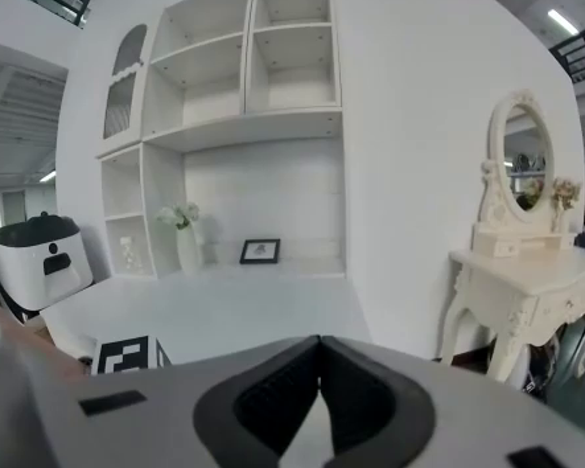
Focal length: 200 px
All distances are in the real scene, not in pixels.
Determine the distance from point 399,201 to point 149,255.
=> about 995 millimetres
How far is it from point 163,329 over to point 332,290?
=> about 430 millimetres
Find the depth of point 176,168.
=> about 800 millimetres
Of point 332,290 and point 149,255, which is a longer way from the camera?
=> point 149,255
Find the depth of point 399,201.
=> about 732 millimetres
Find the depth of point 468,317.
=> about 766 millimetres
